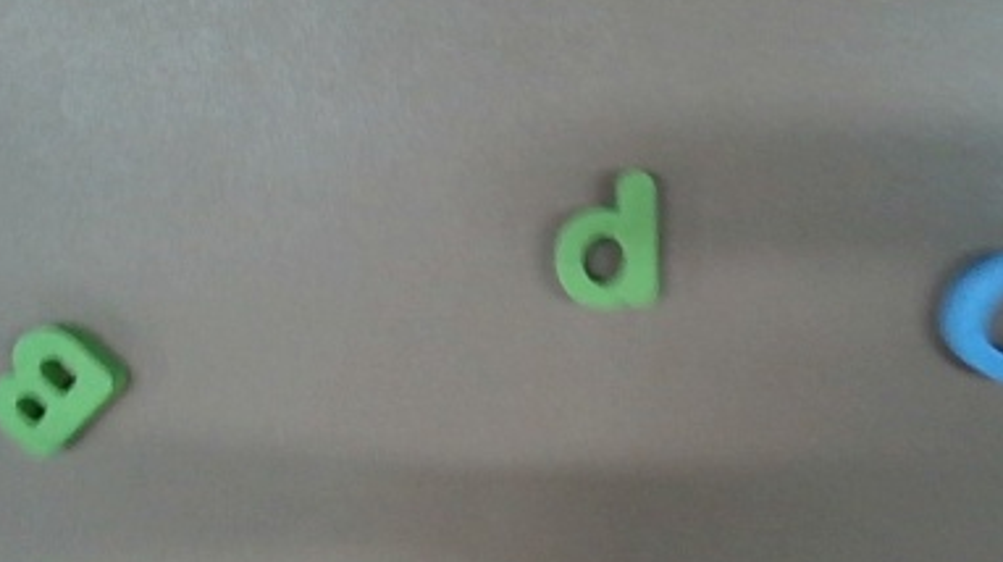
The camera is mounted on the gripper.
gripper opening for the small green letter seen at (64, 376) = 36 mm
camera depth of the small green letter seen at (64, 376) = 264 mm
